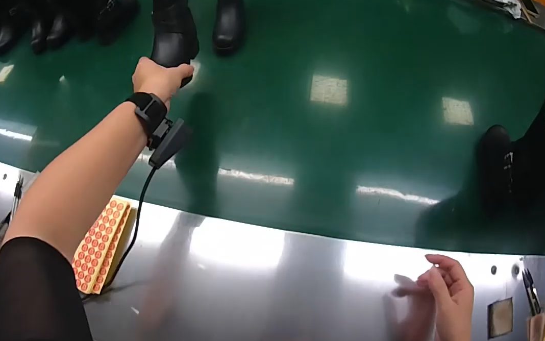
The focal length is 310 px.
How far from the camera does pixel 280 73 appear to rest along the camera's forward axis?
1.741 metres

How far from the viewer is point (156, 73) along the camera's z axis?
0.379 meters

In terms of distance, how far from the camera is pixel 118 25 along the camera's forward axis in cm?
70.6

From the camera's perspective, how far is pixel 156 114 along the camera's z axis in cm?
35.8

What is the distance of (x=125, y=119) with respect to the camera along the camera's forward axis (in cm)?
32.0

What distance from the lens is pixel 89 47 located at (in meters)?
0.717

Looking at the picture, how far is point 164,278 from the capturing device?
0.528m

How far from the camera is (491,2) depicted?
794 millimetres
